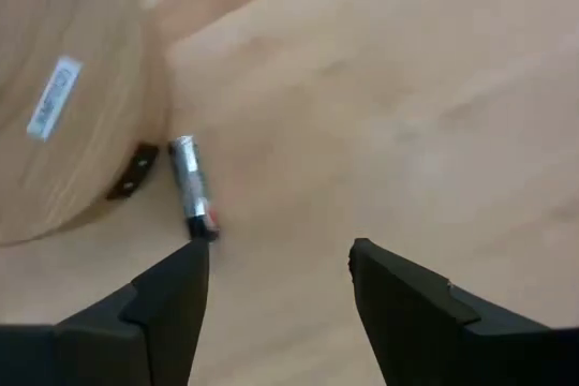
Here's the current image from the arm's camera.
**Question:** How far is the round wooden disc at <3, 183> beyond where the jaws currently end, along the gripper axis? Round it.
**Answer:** about 0.04 meters

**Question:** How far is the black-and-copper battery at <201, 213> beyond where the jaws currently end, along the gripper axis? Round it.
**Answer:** about 0.06 meters

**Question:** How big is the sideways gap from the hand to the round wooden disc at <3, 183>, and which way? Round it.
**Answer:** 0.12 meters left

